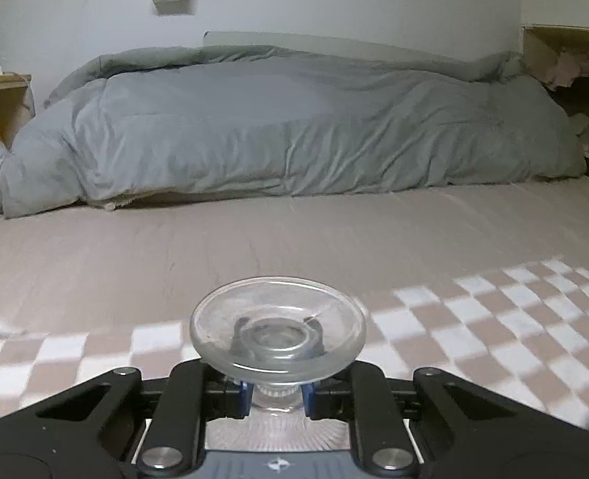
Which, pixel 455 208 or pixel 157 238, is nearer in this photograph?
pixel 157 238

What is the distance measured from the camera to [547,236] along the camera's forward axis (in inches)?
28.78

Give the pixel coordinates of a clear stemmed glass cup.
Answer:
[278,331]

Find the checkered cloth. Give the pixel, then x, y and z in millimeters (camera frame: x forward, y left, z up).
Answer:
(17, 357), at (248, 224, -94)

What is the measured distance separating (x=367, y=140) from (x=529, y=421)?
37.97 inches

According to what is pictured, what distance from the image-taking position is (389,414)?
7.6cm

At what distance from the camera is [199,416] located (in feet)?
0.246

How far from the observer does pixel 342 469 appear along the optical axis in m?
0.058

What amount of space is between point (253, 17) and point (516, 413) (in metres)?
1.295

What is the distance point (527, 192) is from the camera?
1.038 m

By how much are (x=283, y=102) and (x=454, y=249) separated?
55.1cm

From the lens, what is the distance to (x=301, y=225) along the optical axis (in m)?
0.753

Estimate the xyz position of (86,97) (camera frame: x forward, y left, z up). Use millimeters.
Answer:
(795, 491, 344)

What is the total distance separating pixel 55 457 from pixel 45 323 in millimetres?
427

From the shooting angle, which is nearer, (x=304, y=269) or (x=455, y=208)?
(x=304, y=269)

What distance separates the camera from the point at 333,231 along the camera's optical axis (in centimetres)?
72.6

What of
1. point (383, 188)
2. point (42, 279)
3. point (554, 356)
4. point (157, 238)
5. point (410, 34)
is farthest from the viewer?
point (410, 34)

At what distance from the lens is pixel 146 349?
28.0 cm

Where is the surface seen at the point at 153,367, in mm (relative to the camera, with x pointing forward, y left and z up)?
(264, 104, -94)
